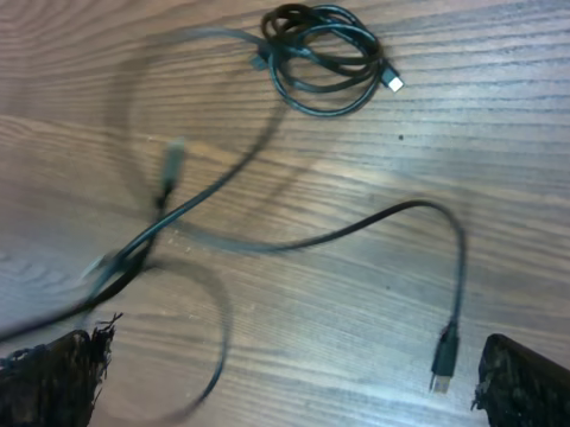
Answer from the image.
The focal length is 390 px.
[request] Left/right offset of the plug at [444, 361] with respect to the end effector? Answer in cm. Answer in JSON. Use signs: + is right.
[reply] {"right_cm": 10.6}
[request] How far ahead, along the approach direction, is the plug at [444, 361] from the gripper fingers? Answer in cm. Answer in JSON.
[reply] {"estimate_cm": 13.3}
